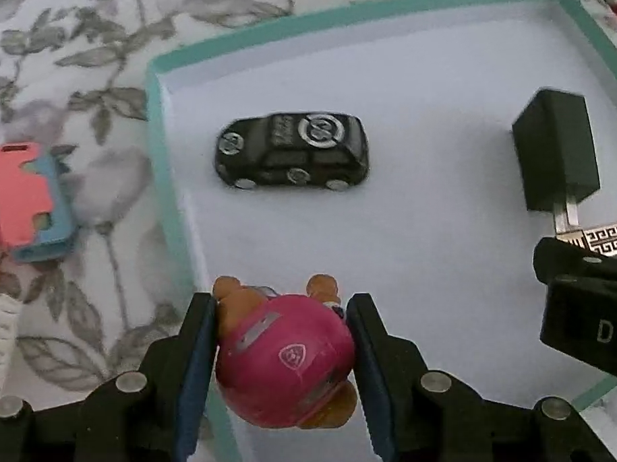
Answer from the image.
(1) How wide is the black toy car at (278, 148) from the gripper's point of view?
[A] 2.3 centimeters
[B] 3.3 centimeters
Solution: B
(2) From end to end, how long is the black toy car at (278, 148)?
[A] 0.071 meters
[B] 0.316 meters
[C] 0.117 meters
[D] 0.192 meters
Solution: A
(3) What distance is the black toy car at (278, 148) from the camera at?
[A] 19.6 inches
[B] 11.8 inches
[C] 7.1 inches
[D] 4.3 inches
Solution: C
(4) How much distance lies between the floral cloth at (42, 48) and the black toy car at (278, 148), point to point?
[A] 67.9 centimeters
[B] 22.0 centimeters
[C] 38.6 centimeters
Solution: B
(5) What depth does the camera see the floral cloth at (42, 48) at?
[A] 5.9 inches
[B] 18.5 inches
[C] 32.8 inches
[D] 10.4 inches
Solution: D
